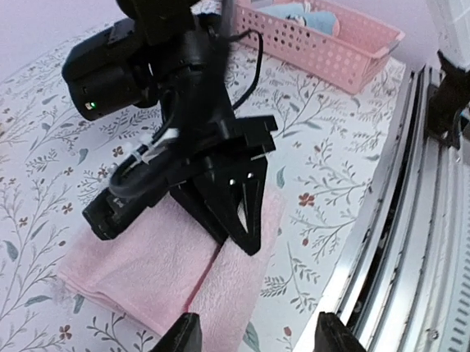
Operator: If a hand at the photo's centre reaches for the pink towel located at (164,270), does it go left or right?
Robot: left
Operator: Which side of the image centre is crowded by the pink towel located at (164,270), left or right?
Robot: left
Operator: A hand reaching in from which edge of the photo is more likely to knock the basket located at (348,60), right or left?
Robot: right
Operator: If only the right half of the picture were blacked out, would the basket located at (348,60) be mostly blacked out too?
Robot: yes
